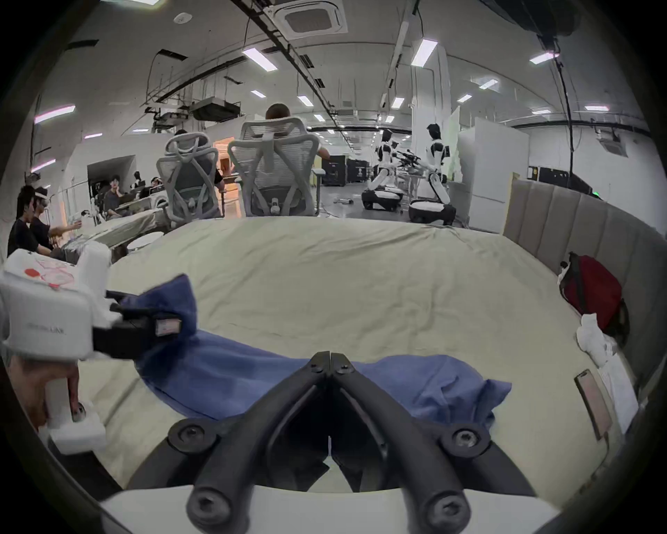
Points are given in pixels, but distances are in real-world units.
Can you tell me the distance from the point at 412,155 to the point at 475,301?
8.464ft

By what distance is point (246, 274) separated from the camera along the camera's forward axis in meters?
0.48

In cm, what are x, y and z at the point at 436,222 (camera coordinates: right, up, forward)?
(148.5, 64.5, 255.8)

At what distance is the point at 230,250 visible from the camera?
62.8cm

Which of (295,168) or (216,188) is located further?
(216,188)

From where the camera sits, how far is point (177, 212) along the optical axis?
1.24 meters

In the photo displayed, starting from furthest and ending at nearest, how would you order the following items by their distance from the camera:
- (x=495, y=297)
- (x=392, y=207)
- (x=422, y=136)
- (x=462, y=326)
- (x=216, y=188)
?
(x=422, y=136) > (x=392, y=207) > (x=216, y=188) > (x=495, y=297) > (x=462, y=326)

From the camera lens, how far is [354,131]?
663.0cm

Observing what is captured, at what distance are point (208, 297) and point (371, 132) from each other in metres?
8.38

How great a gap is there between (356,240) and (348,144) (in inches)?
308.63

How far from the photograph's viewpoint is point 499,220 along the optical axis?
2.32 metres

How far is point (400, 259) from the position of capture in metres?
0.56

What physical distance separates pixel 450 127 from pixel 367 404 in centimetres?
417.3

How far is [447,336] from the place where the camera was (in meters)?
0.29

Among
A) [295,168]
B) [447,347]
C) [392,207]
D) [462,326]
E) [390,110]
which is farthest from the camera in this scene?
[390,110]

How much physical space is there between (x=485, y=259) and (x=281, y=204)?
3.600ft

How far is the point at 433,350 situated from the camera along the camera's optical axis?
271mm

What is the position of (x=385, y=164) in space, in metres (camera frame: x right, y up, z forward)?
(0.918, 1.824, 3.134)

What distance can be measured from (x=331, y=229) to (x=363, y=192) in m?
3.01

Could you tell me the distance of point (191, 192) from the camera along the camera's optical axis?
123.8cm

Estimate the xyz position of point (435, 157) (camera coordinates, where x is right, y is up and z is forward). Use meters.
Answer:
(1.385, 1.495, 2.209)

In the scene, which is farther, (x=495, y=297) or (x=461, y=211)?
(x=461, y=211)

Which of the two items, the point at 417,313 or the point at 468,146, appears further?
the point at 468,146
